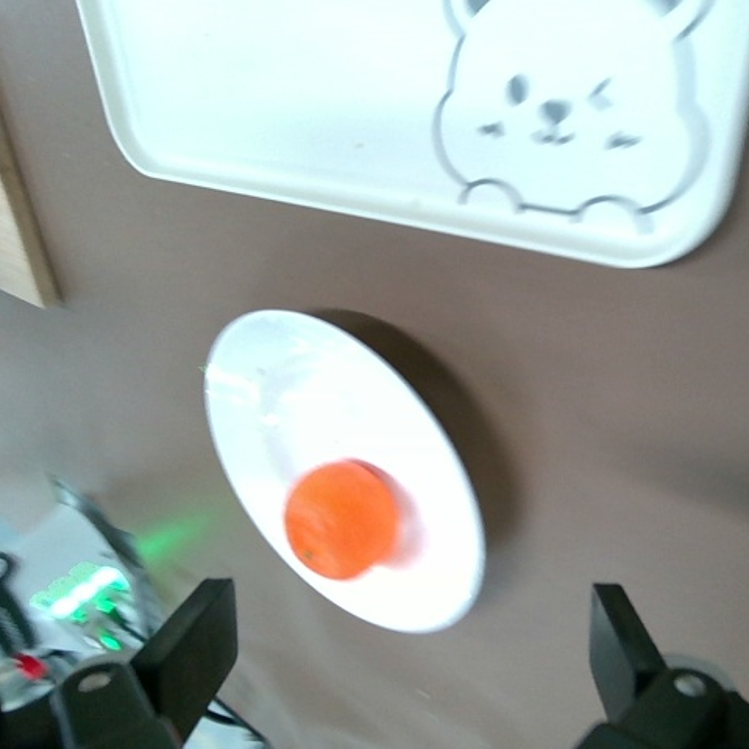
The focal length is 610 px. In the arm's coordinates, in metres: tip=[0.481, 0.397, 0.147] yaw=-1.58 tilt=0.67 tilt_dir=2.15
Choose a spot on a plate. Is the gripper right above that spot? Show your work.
Plate: pixel (300, 397)
Going straight down, the gripper lands at: (606, 386)
Error right in the image ~ -0.191 m
Error up in the image ~ -0.056 m
Image right, in the arm's axes = (cos(yaw), sin(yaw)) = (cos(-1.58), sin(-1.58)) = (-0.009, -1.000)
Image up, in the arm's axes = (-sin(yaw), cos(yaw)) = (1.000, -0.009)
Move = error right * image right + error up * image up = -0.191 * (-0.009, -1.000) + (-0.056) * (1.000, -0.009) = (-0.054, 0.192) m
Goal = tip + move = (0.481, 0.397) + (-0.054, 0.192) = (0.427, 0.589) m
Length of the move = sqrt((-0.054)**2 + 0.192**2) = 0.199 m
Lined up (within 0.02 m)? 0.199 >= 0.02, so no
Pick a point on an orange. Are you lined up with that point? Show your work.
Orange: pixel (340, 514)
Going straight down, the gripper lands at: (606, 386)
Error right in the image ~ -0.130 m
Error up in the image ~ -0.097 m
Image right, in the arm's axes = (cos(yaw), sin(yaw)) = (cos(-1.58), sin(-1.58)) = (-0.009, -1.000)
Image up, in the arm's axes = (-sin(yaw), cos(yaw)) = (1.000, -0.009)
Move = error right * image right + error up * image up = -0.130 * (-0.009, -1.000) + (-0.097) * (1.000, -0.009) = (-0.096, 0.131) m
Goal = tip + move = (0.481, 0.397) + (-0.096, 0.131) = (0.385, 0.528) m
Length of the move = sqrt((-0.096)**2 + 0.131**2) = 0.162 m
Lined up (within 0.02 m)? 0.162 >= 0.02, so no
